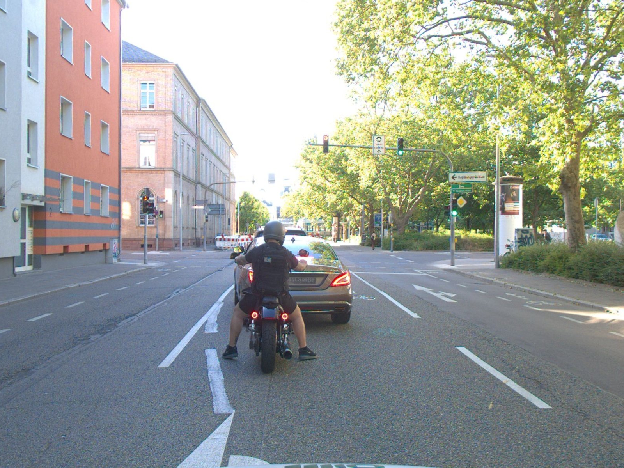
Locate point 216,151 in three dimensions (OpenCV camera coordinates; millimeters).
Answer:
(-11339, -9324, 74347)

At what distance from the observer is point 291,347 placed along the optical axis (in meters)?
7.37

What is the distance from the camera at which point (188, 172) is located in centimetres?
5629

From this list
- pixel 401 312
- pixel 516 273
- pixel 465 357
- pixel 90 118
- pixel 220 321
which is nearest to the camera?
pixel 465 357

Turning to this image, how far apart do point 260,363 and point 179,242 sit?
4527 cm

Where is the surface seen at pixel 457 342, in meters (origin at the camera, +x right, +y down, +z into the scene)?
(2.06, 1.46, 8.97)

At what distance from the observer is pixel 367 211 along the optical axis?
79.4 metres

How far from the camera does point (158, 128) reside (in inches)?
1886

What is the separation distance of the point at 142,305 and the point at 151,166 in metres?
36.3

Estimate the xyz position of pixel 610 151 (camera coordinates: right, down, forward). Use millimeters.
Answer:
(10357, -2723, 21996)

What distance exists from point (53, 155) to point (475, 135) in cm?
3722

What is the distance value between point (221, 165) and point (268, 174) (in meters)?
28.8

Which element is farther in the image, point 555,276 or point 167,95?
point 167,95

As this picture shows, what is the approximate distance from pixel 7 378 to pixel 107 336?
102 inches

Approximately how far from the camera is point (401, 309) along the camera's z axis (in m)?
12.6

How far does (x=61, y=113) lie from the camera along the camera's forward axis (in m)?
23.0

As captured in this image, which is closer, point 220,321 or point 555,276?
point 220,321

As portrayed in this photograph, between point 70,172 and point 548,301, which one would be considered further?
point 70,172

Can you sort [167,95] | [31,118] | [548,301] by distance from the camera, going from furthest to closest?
[167,95] → [31,118] → [548,301]

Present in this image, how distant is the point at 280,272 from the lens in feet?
23.1

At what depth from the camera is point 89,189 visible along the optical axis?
87.1 ft

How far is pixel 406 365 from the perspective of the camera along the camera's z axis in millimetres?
7486

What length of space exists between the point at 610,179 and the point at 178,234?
118ft
